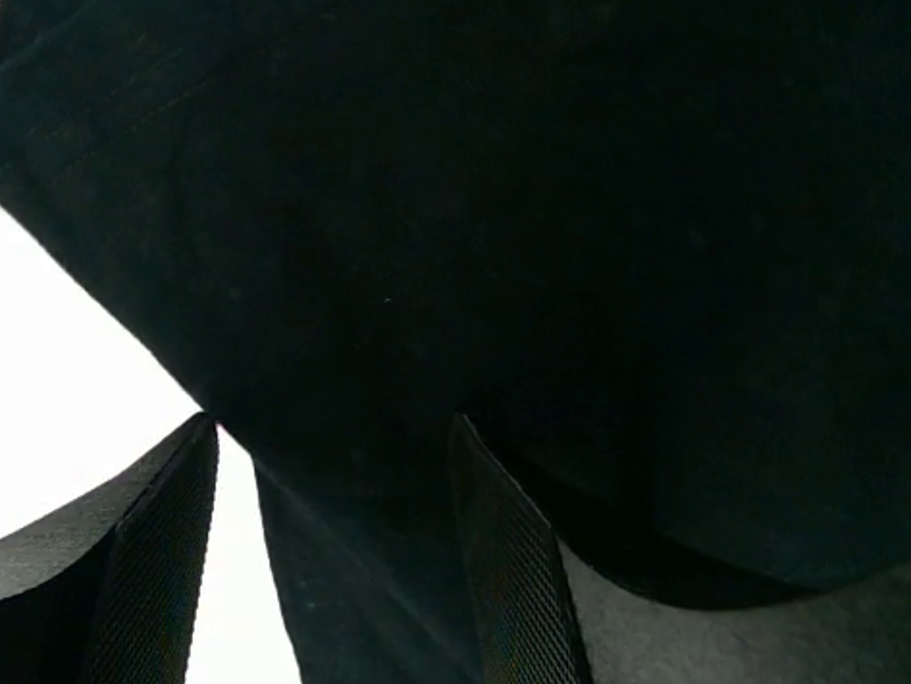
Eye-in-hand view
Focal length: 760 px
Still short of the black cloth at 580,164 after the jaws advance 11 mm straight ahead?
yes
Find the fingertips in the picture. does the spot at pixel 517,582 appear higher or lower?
lower
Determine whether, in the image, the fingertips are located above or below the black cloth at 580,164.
below
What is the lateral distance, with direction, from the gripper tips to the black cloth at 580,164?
right: 43 mm
